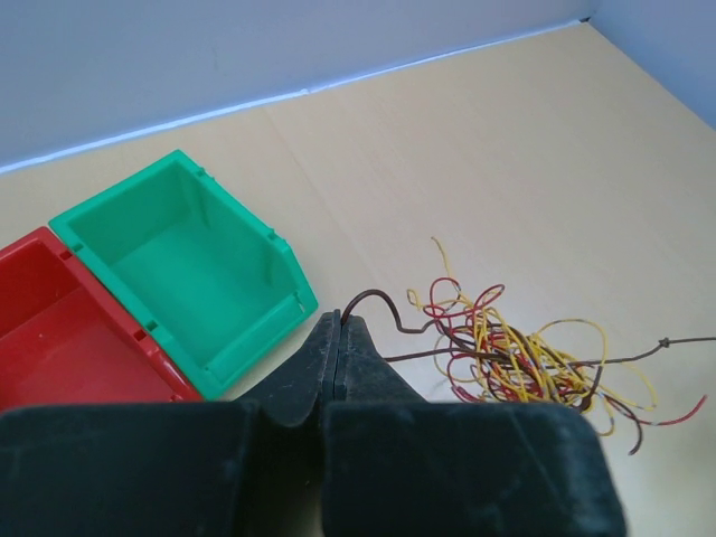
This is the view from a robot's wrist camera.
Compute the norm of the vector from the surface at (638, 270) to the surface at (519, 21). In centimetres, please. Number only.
43.3

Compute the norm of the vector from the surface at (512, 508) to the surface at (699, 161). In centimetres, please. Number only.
75.9

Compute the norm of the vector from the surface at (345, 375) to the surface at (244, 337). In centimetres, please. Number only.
26.9

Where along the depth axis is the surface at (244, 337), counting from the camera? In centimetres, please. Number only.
34.4

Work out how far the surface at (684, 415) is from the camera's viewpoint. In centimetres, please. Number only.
41.4

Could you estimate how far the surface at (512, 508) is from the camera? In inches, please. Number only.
1.2

